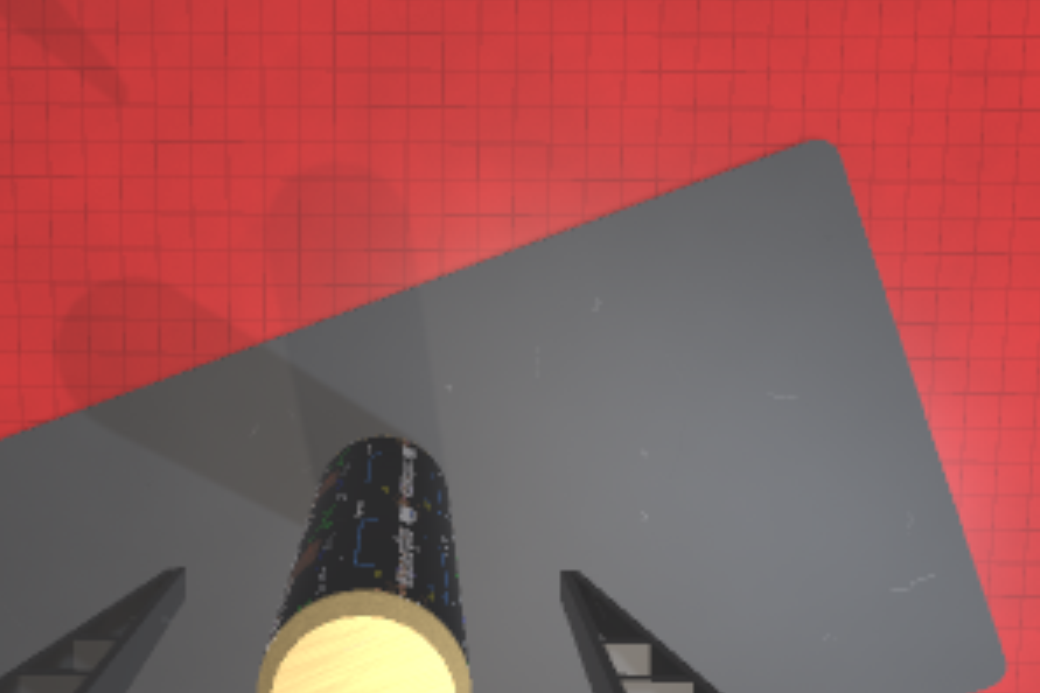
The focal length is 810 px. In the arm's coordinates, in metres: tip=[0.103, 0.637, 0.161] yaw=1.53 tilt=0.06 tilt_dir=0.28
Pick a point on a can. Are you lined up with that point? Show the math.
Can: at (369, 628)
Going straight down, the gripper lands at: (394, 363)
Gap right in the picture ≈ -0.004 m
Gap up in the picture ≈ -0.035 m
Picture right, in the arm's axes = (cos(yaw), sin(yaw)) = (cos(1.53), sin(1.53)) = (0.041, 0.999)
Picture up, in the arm's axes = (-sin(yaw), cos(yaw)) = (-0.999, 0.041)
Move = gap right * picture right + gap up * picture up = -0.004 * (0.041, 0.999) + (-0.035) * (-0.999, 0.041) = (0.035, -0.005) m
New position = tip + move = (0.103, 0.637) + (0.035, -0.005) = (0.138, 0.632) m
Length of the move = sqrt(0.035^2 + (-0.005)^2) = 0.035 m
Lined up (within 0.02 m)? 0.035 >= 0.02, so no
